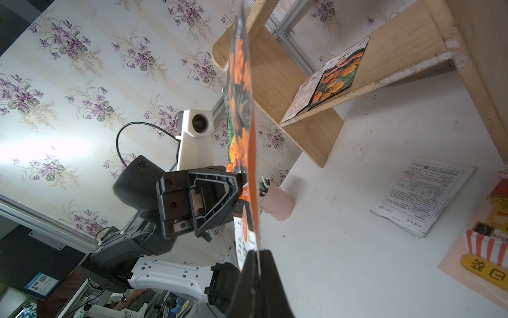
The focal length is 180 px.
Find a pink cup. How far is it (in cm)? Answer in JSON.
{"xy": [276, 203], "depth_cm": 57.7}
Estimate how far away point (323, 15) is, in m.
0.598
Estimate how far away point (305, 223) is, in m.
0.521
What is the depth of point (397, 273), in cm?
29.8
